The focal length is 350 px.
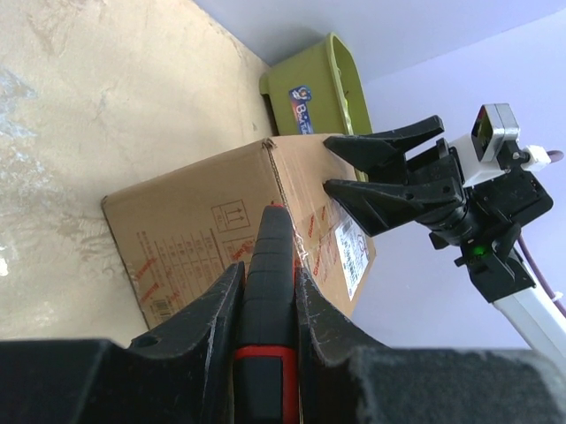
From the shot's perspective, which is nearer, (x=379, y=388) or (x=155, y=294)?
(x=379, y=388)

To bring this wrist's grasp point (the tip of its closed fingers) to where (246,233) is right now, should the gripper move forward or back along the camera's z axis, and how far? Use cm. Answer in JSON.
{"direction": "forward", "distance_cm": 12.4}

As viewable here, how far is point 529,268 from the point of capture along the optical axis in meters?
0.41

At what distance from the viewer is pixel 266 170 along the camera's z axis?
253 mm

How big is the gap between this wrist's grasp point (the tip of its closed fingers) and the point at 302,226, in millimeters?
121

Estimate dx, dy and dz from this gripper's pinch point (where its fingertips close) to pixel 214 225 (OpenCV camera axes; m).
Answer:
(-0.052, -0.016, 0.133)

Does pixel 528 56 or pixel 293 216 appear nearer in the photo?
pixel 293 216

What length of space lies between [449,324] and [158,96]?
84.2 centimetres

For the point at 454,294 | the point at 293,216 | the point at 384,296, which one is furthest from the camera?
the point at 384,296

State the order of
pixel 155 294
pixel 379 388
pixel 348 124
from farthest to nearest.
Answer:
pixel 348 124 > pixel 155 294 > pixel 379 388

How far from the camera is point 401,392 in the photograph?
0.03 m

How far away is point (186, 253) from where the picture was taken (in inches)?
11.75

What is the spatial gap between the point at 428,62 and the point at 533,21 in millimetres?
242

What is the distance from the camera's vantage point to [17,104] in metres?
0.27

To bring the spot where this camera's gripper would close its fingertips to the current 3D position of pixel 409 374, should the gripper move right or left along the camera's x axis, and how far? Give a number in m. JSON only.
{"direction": "right", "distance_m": 0.019}

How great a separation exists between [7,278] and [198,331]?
24.6 cm

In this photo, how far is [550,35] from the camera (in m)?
0.80

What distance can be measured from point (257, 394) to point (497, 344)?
93.9 centimetres

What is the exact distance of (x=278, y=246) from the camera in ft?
0.46

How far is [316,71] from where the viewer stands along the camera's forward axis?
0.64 metres

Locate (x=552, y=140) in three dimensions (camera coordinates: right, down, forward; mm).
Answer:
(617, -175, 798)

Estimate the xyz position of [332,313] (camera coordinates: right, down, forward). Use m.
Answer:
(0.011, 0.026, 0.091)

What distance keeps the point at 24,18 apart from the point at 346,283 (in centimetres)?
37.4

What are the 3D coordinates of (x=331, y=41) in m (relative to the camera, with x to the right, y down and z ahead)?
(0.078, -0.320, 0.631)

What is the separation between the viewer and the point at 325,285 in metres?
0.28

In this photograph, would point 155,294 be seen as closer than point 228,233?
No

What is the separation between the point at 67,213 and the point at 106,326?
0.10 meters
